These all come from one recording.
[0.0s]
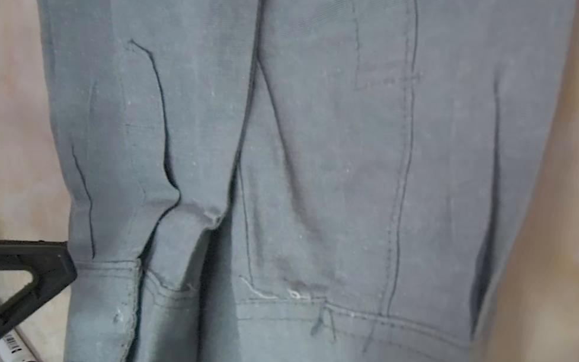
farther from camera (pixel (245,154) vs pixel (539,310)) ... Pixel (245,154)
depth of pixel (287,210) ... 5.7 inches
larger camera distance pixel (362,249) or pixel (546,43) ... Pixel (362,249)
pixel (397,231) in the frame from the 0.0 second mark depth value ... 4.4 inches
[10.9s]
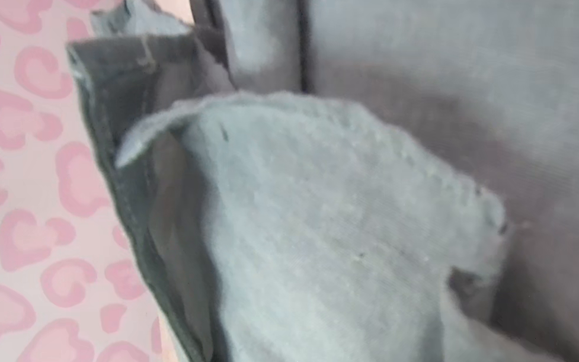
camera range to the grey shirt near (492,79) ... 2.6 inches
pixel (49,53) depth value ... 24.1 inches
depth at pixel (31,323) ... 22.0 inches
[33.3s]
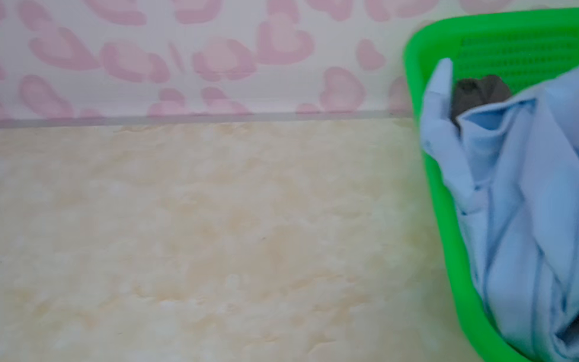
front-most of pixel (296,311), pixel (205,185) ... Pixel (296,311)
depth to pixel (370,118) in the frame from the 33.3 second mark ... 19.5 inches
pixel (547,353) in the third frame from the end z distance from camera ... 3.7 inches
